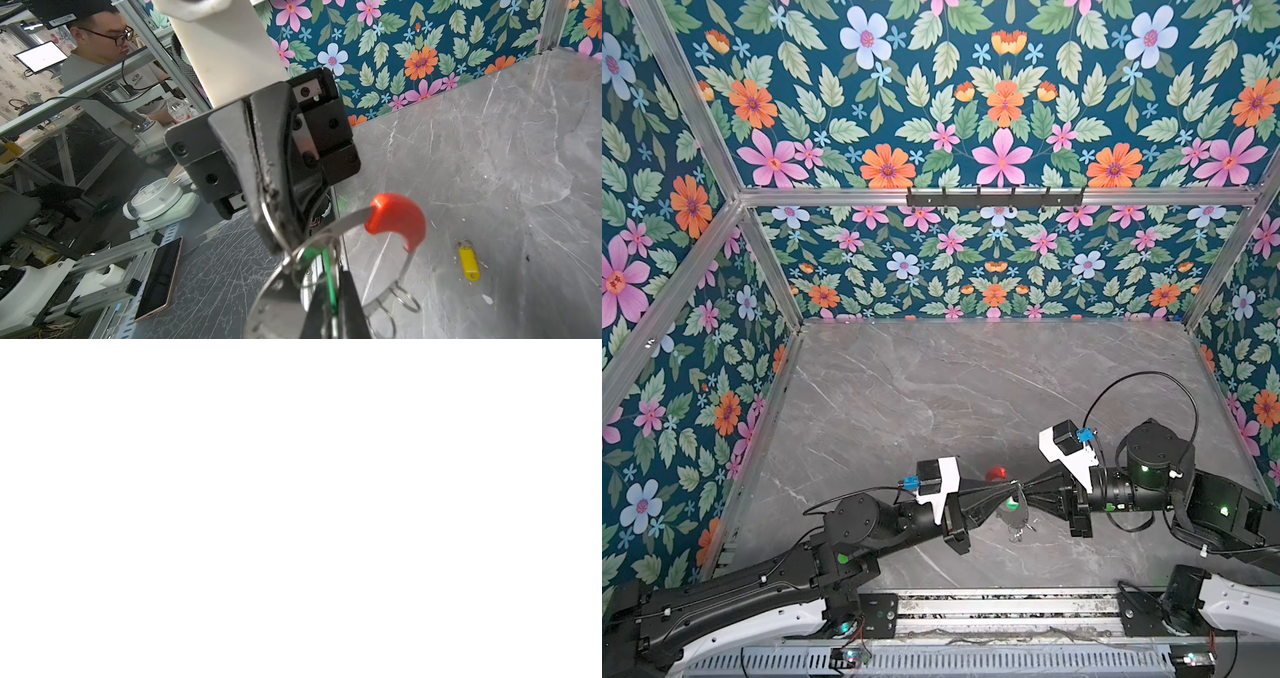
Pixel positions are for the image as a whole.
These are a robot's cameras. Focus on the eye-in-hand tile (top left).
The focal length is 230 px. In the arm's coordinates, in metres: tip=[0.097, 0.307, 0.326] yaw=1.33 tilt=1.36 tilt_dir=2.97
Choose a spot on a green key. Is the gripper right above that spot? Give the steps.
Green key: pixel (329, 273)
Going straight down, the gripper lands at: (330, 282)
Error right in the picture ≈ 0.004 m
Error up in the picture ≈ -0.003 m
Picture right, in the arm's axes = (cos(yaw), sin(yaw)) = (cos(1.33), sin(1.33)) = (0.238, 0.971)
Picture up, in the arm's axes = (-sin(yaw), cos(yaw)) = (-0.971, 0.238)
Move = error right * picture right + error up * picture up = 0.004 * (0.238, 0.971) + (-0.003) * (-0.971, 0.238) = (0.004, 0.003) m
Target = tip + move = (0.097, 0.307) + (0.004, 0.003) = (0.101, 0.310) m
Length of the move = sqrt(0.004^2 + 0.003^2) = 0.005 m
Lined up (within 0.02 m)? 0.005 < 0.02, so yes
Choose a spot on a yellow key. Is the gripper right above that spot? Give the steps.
Yellow key: pixel (469, 263)
Going straight down, the gripper lands at: (330, 282)
Error right in the picture ≈ 0.124 m
Error up in the picture ≈ 0.130 m
Picture right, in the arm's axes = (cos(yaw), sin(yaw)) = (cos(1.33), sin(1.33)) = (0.238, 0.971)
Picture up, in the arm's axes = (-sin(yaw), cos(yaw)) = (-0.971, 0.238)
Move = error right * picture right + error up * picture up = 0.124 * (0.238, 0.971) + 0.130 * (-0.971, 0.238) = (-0.097, 0.151) m
Target = tip + move = (0.097, 0.307) + (-0.097, 0.151) = (0.000, 0.458) m
Length of the move = sqrt((-0.097)^2 + 0.151^2) = 0.179 m
Lined up (within 0.02 m)? 0.179 >= 0.02, so no
